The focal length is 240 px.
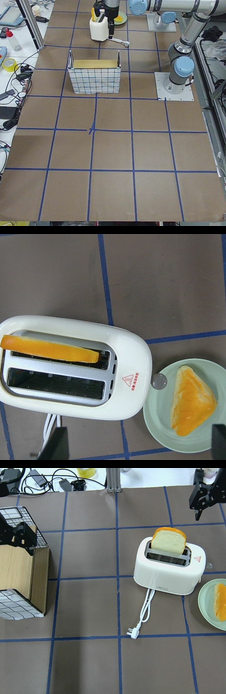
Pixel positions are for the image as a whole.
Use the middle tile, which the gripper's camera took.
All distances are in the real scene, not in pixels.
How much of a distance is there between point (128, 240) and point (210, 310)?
0.703 ft

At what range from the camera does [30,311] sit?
0.470 m

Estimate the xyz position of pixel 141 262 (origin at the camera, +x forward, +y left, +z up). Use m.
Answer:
(0.455, -0.055, 0.165)

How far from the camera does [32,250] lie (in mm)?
453

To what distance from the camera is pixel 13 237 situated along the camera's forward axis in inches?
17.70

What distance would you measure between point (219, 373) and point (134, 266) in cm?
27.4

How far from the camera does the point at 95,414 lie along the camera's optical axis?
324mm

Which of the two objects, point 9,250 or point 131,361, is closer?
point 131,361

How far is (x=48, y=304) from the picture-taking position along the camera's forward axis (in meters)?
0.467

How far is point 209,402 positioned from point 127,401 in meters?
0.208

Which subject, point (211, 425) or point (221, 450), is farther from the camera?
point (211, 425)

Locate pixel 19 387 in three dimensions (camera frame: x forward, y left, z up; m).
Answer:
(0.328, 0.128, -0.056)

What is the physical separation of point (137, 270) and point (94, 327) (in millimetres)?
200

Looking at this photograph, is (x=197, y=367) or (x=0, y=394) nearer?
(x=0, y=394)

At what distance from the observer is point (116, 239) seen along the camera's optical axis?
449mm

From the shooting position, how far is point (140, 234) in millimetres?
448

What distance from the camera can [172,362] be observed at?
48.5cm
